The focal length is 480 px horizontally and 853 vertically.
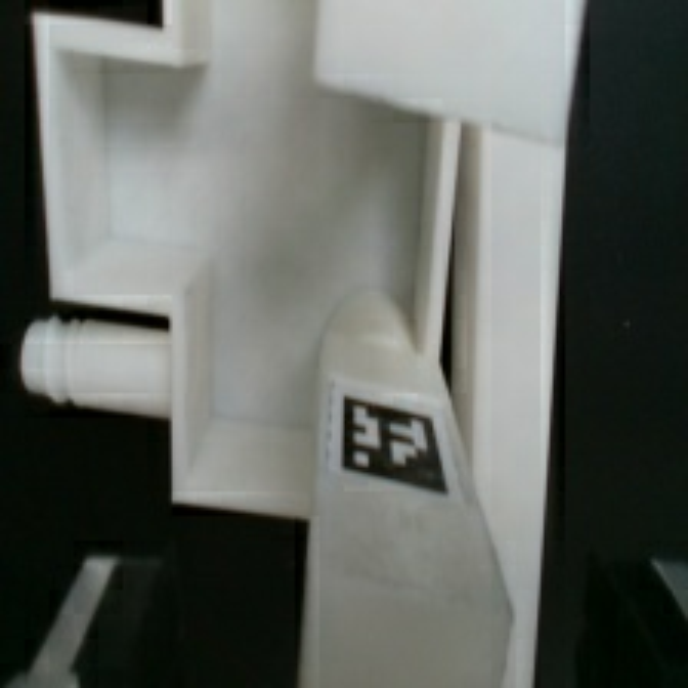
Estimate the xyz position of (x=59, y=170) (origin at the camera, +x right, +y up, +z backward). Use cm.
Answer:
(-7.4, 2.4, -12.5)

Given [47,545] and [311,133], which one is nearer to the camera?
[311,133]

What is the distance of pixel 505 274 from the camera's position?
121 mm

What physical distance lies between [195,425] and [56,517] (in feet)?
0.21

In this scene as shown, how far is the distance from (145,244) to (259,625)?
84 millimetres

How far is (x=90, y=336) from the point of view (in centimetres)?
14.1

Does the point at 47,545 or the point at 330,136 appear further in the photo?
the point at 47,545

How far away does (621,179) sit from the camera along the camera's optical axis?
145 millimetres

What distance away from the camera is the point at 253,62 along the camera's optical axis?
138 mm

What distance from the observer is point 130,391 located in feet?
0.46

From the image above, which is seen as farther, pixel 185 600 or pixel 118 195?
pixel 185 600

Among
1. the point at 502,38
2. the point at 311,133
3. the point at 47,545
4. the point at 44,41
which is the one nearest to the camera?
the point at 502,38

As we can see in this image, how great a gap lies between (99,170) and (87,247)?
0.045ft

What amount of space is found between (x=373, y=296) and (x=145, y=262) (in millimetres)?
67

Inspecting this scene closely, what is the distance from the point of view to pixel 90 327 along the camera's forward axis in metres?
0.14

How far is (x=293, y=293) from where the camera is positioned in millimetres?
150

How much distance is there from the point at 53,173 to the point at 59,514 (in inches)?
2.99

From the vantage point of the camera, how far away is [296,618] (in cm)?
17.4

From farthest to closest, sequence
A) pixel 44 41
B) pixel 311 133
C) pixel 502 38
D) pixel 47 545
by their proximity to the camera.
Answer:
pixel 47 545
pixel 311 133
pixel 44 41
pixel 502 38

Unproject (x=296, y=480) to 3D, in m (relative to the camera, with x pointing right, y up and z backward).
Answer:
(-0.015, -0.023, -0.141)

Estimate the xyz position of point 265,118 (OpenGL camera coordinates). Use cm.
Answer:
(-2.4, 3.6, -14.1)

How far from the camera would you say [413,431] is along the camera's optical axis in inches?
4.21

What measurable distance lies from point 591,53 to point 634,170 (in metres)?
0.02
